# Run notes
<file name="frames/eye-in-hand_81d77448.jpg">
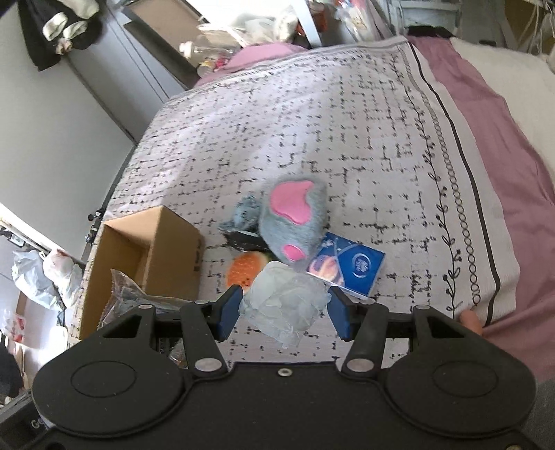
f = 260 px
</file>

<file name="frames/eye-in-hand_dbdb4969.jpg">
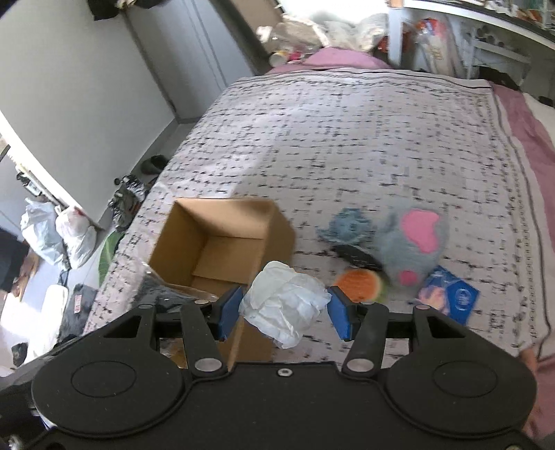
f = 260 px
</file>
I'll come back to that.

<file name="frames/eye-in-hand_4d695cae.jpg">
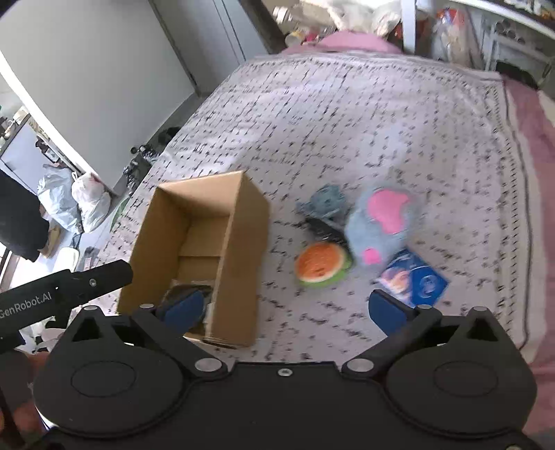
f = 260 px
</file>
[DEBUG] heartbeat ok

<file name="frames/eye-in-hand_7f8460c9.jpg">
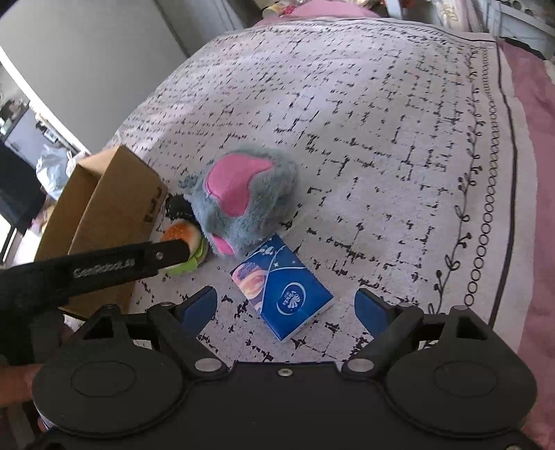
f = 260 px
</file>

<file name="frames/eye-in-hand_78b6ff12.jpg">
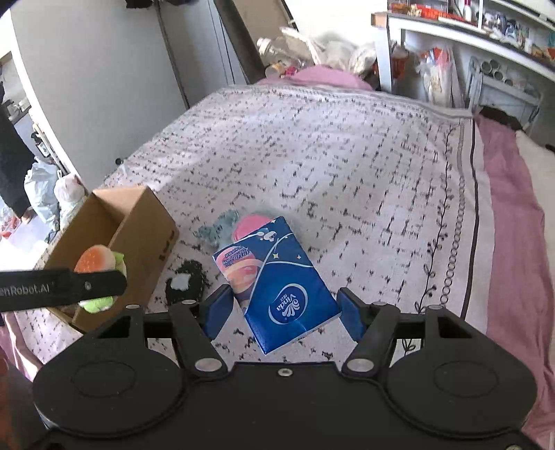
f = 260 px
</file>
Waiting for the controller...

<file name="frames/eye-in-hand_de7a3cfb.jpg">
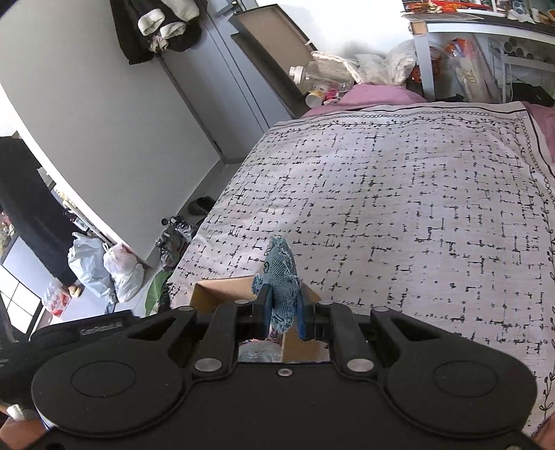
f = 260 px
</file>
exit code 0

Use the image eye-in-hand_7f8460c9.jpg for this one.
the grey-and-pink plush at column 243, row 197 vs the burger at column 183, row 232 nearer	grey-and-pink plush
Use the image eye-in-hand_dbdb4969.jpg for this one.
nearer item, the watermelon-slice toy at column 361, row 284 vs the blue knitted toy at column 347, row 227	watermelon-slice toy
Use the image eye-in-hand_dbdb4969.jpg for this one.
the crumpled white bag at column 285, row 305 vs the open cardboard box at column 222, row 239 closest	crumpled white bag
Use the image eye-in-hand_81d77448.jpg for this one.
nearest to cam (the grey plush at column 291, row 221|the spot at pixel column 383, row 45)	grey plush at column 291, row 221
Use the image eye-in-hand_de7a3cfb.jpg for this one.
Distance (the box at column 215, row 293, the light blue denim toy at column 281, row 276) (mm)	251
